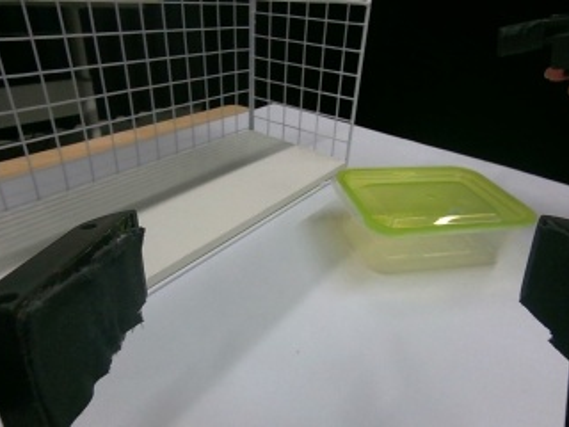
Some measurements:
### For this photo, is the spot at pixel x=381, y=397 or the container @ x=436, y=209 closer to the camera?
spot at pixel x=381, y=397

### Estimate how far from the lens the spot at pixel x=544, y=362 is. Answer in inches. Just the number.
9.5

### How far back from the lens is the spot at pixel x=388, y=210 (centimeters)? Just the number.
31.6

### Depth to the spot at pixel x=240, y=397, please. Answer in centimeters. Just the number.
21.1

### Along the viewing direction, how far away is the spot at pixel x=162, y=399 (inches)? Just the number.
8.2

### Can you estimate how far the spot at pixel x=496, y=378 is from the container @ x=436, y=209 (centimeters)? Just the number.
14.1

